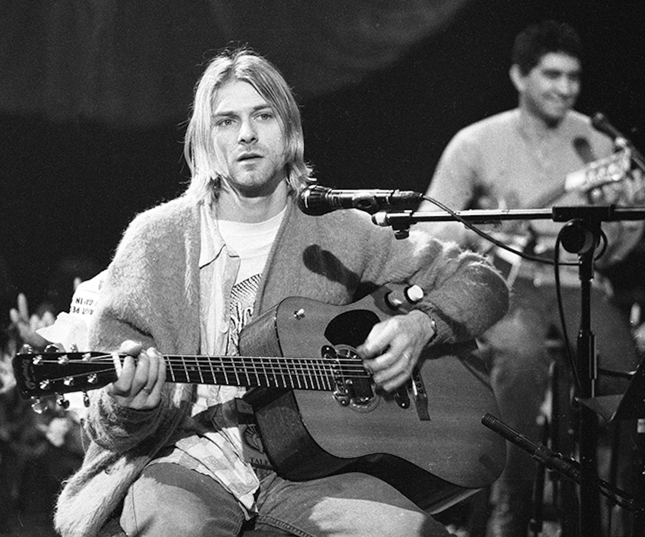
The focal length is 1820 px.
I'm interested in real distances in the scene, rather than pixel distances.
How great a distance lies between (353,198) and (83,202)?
1.74 meters

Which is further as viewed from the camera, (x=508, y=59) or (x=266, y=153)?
(x=508, y=59)

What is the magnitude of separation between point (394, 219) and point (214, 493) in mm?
799

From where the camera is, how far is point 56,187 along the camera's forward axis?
18.8 ft

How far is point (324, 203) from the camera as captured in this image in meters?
4.30

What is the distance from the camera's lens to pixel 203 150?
17.1 ft

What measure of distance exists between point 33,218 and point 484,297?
4.83 feet

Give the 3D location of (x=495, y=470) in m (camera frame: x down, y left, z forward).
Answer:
(0.58, -0.49, 5.17)

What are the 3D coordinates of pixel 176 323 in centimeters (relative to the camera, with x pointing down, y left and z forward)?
(14, 38, 477)

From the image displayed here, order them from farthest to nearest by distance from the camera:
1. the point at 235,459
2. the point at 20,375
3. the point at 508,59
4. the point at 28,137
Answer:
the point at 508,59 > the point at 28,137 > the point at 235,459 > the point at 20,375

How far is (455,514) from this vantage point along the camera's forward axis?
6.36 metres

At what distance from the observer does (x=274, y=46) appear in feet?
19.9

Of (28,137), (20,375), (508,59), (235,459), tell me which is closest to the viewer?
(20,375)

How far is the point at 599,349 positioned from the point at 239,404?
2.39 meters

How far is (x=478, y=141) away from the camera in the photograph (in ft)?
22.4

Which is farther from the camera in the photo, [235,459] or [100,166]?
[100,166]

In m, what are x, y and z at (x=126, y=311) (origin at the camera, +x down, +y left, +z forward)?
(0.11, 0.50, 4.61)

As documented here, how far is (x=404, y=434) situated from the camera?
15.9 feet

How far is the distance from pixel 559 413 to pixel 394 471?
1.92 meters

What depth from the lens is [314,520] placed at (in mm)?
4410

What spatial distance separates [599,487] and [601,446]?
9.93ft

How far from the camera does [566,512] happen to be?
19.9 feet
